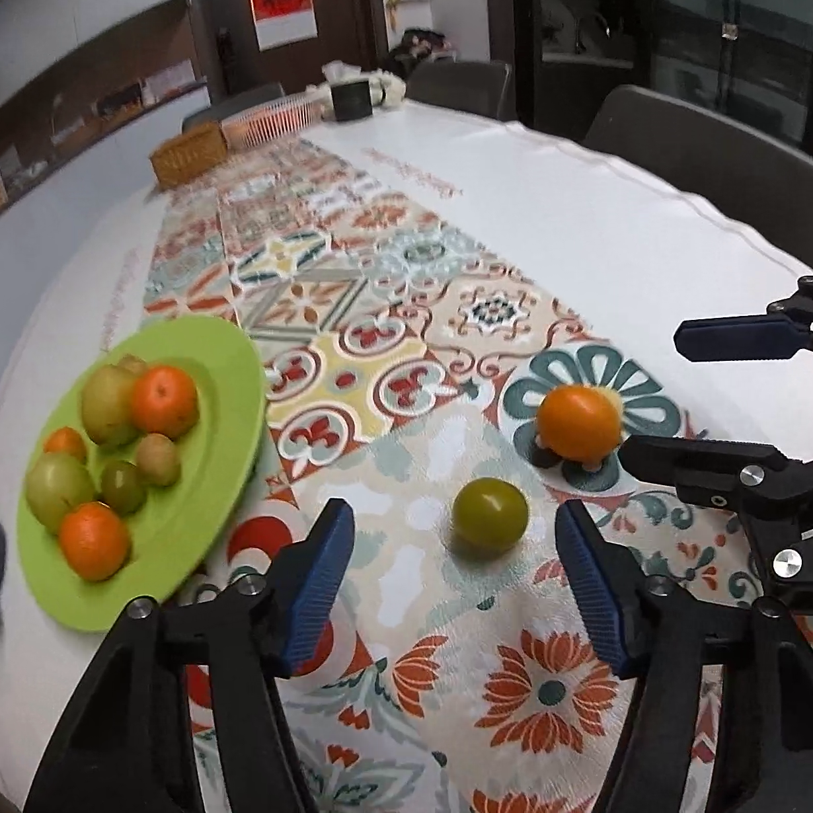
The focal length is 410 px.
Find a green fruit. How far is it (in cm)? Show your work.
Pixel: (490, 509)
Edges: (454, 500), (525, 528)
Apparent size = √((525 − 454)² + (528 − 500)²) = 76 px
Physical size ≈ 2.9 cm
Distance = focal length × physical size ÷ apparent size = 410 × 2.9 ÷ 76 = 15.6 cm
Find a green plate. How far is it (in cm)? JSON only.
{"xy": [174, 531], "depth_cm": 15.1}
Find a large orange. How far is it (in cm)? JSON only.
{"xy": [166, 393], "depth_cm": 17.7}
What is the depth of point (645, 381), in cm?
20.6
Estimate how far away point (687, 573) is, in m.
0.140
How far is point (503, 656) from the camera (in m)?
0.129
